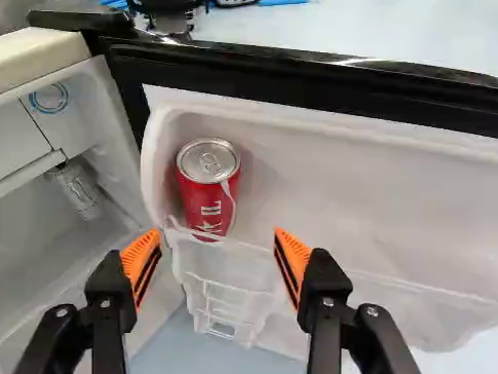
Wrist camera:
**Does the red can located at (208, 191) measure less than 0.036 meters from side to side?
a) Yes
b) No**
b

**The red can located at (208, 191), length end to end?
a) 0.204 meters
b) 0.970 meters
c) 0.093 meters
d) 0.444 meters**
c

**distance camera the red can located at (208, 191)
a) 0.422 meters
b) 0.201 meters
c) 0.045 meters
d) 0.095 meters**
b

